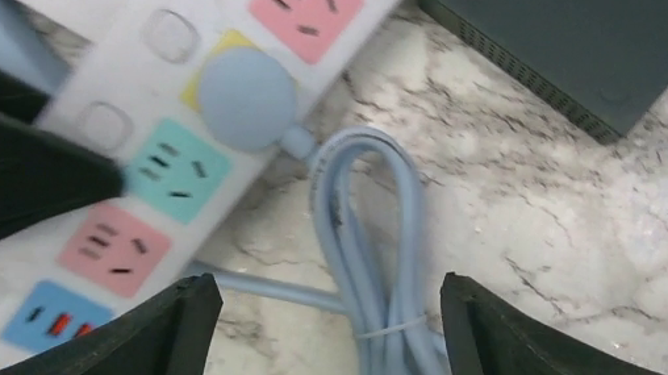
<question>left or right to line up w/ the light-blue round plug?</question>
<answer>left</answer>
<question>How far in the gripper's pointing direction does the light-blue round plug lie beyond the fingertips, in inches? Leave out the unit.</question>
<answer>3.2</answer>
